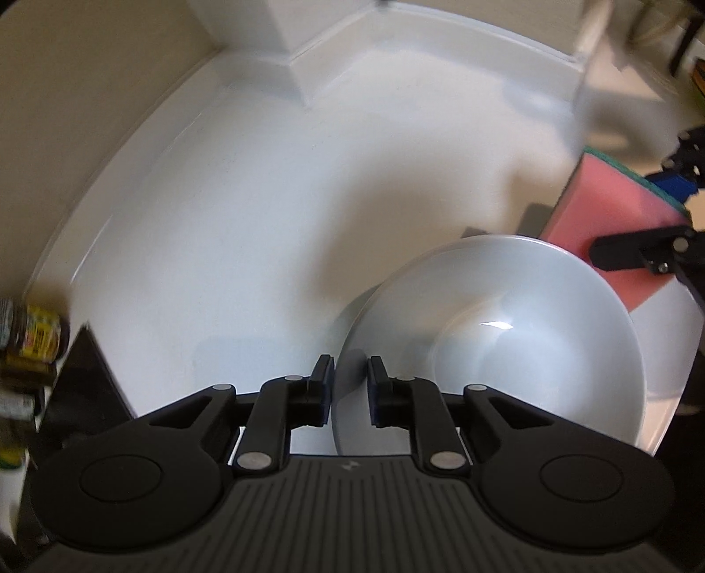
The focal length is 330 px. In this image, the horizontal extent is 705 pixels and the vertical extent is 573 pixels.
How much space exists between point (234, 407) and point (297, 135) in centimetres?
35.0

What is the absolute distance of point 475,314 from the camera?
20.5 centimetres

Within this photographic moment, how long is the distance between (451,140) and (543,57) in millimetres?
158

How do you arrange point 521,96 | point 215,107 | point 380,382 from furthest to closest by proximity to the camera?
point 215,107, point 521,96, point 380,382

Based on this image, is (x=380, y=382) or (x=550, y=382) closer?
(x=380, y=382)

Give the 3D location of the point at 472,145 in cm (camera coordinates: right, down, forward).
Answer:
(12.4, -16.3, 30.9)

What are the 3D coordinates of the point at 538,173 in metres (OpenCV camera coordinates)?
(0.188, -0.128, 0.285)

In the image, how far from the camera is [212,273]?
32.4 centimetres

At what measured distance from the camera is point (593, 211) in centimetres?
15.4

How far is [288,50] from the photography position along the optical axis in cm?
31.4

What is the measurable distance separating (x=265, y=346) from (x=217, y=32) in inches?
17.83

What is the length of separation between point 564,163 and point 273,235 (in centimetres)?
31.9

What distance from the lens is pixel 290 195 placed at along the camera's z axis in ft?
1.088

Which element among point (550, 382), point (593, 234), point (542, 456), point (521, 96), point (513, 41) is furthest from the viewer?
point (521, 96)

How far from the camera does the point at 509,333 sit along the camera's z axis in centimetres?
20.5

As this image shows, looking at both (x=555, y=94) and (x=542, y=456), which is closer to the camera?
(x=542, y=456)

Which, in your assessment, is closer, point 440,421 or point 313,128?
point 440,421

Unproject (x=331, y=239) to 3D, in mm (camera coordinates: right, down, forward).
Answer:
(-22, -55, 307)

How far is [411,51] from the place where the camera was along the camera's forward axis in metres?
0.366

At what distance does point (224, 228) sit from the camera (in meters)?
0.337

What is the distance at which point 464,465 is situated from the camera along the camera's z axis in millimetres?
62

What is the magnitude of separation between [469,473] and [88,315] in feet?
1.605

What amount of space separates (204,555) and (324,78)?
18.43 inches
